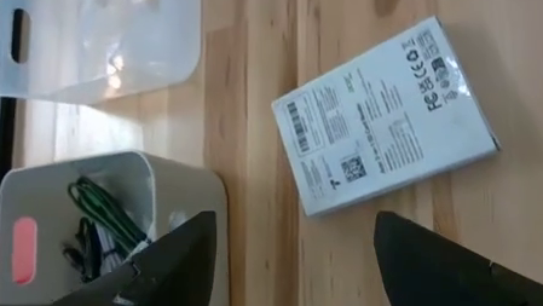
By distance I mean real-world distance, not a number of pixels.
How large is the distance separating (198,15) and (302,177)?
0.184 meters

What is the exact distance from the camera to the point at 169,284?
6.9cm

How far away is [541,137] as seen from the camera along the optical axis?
0.671ft

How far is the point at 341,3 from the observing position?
276mm

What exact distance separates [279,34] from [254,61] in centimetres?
2.8

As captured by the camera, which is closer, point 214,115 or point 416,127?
point 416,127

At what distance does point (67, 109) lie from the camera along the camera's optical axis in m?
0.440

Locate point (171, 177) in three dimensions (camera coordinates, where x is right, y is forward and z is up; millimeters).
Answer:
(-65, 252, -16)

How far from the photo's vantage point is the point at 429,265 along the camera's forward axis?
0.249ft

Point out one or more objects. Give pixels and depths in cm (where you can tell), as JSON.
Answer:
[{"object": "box", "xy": [387, 111], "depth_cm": 23.2}, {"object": "green cable", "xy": [102, 211]}]

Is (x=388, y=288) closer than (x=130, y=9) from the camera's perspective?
Yes

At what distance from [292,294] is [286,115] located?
124 millimetres

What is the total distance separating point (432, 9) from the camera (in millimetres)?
242

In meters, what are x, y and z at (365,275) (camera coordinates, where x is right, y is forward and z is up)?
(0.059, 0.244, -0.077)

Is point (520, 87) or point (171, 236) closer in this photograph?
point (171, 236)

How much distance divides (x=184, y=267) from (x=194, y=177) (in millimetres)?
202

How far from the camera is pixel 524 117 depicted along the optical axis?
0.687 ft

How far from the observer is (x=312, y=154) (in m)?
0.254
